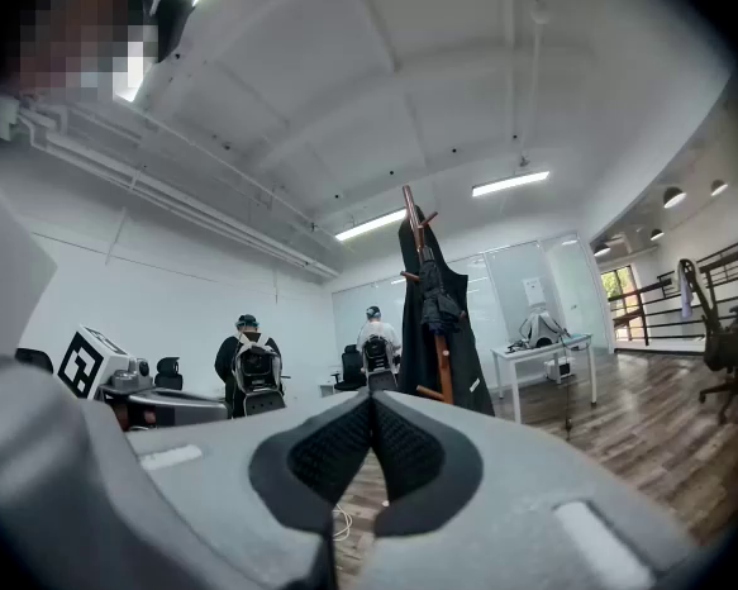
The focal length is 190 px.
**Give me the direct distance from the dark folded umbrella at (437, 298) to pixel (519, 189). I need it in cm. No need to be exact. Just the number.**
457

**Could you check which is nearer to the camera, pixel (519, 189) or the dark folded umbrella at (437, 298)?**
dark folded umbrella at (437, 298)

**how far away is pixel (190, 346) from the camera in this shot
I need it in cm. No need to be exact. Just the number.**
183

**Depth ordering question: pixel (339, 338) in front of pixel (469, 357) relative to the camera?**
no

**How far does pixel (489, 260) lie from the point of view of this shot, in cm? No need to be exact. Just the number.**
345

**For this image, determine the depth of pixel (265, 155). I need it in cm. No need to be exact. Just the number.**
231

**Let me check the distance from pixel (443, 182) to pixel (190, 346). I need it in cm. No need to be exact. Just the number.**
476

